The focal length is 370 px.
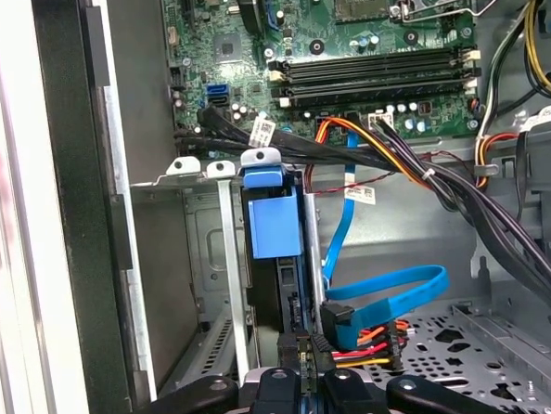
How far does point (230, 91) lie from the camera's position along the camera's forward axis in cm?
29.7

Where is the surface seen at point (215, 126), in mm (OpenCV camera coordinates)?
(-40, -54, 248)

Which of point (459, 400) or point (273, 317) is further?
point (273, 317)

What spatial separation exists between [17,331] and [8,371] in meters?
0.04

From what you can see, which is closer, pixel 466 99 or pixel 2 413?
pixel 466 99

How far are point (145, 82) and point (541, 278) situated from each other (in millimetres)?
257

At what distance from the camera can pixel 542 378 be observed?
194 mm

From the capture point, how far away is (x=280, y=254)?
163mm

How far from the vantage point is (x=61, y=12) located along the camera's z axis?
5.65 inches

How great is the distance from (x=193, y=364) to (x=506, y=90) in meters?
0.32

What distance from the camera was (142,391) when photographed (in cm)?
15.8

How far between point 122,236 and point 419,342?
0.22 metres

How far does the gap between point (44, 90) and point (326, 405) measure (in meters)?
0.15

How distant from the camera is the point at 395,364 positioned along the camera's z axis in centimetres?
17.0

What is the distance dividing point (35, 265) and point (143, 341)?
24.1 centimetres

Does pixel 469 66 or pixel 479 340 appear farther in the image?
pixel 469 66

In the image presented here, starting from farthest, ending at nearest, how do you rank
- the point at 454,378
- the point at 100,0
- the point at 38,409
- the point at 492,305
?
the point at 38,409 > the point at 492,305 > the point at 454,378 > the point at 100,0

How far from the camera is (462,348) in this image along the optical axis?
24.8 centimetres

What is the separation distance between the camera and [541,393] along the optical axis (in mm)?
190

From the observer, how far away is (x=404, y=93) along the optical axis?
283 millimetres

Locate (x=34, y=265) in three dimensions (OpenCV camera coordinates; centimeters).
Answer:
(-21.9, 5.3, 33.5)

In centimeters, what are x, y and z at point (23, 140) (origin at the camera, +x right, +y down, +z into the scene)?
(-22.5, -5.9, 32.9)

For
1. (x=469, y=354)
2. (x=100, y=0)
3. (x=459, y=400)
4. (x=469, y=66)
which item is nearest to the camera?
(x=459, y=400)
